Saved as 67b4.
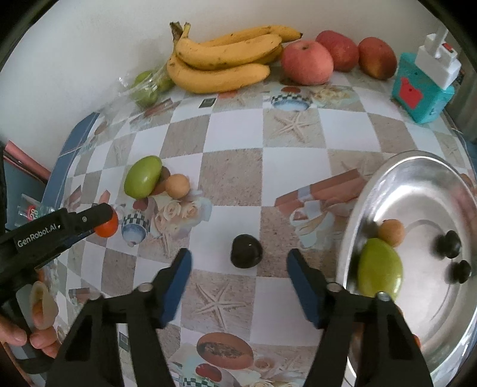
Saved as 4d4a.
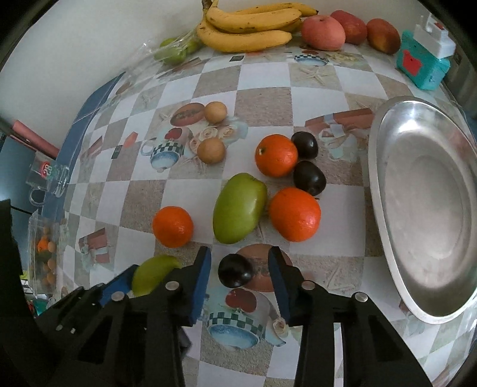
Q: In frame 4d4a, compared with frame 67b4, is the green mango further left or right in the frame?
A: right
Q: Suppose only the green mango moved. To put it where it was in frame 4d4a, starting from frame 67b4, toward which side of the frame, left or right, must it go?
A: right
